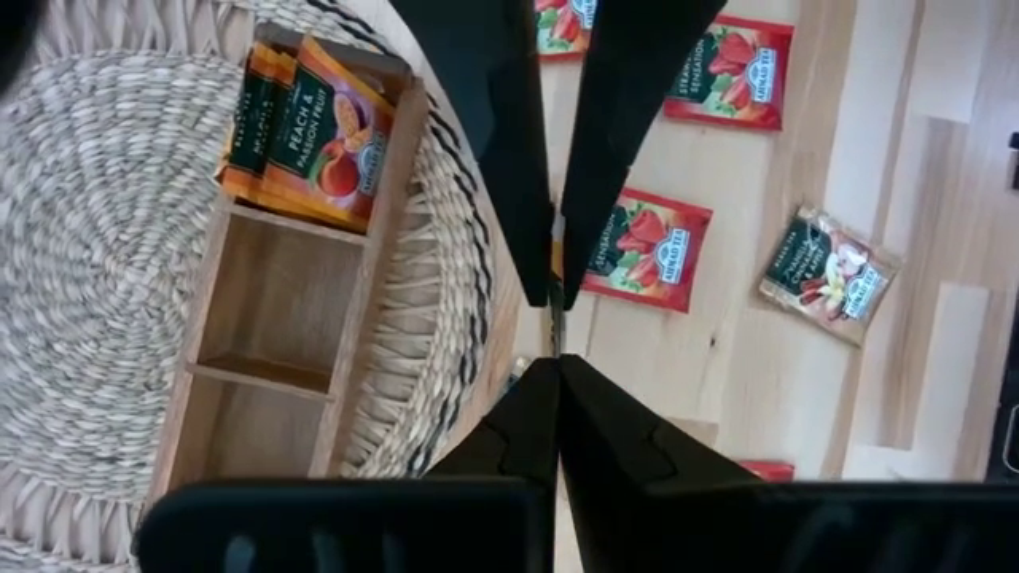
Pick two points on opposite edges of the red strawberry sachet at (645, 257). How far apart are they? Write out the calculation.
True size: about 6.4 cm
Endpoints: (634, 301), (660, 198)
Size in pixels = sqrt((660 - 634)^2 + (301 - 198)^2) = 106 px
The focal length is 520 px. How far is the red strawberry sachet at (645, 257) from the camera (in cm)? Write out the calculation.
Depth = focal length * true size / size in pixels = 520 * 6.4 / 106 = 31.4 cm
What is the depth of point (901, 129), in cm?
32.2
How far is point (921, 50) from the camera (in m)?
0.322
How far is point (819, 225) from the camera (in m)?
0.317
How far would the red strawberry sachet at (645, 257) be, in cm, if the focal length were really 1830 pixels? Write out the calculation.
Depth = focal length * true size / size in pixels = 1830 * 6.4 / 106 = 110.5 cm
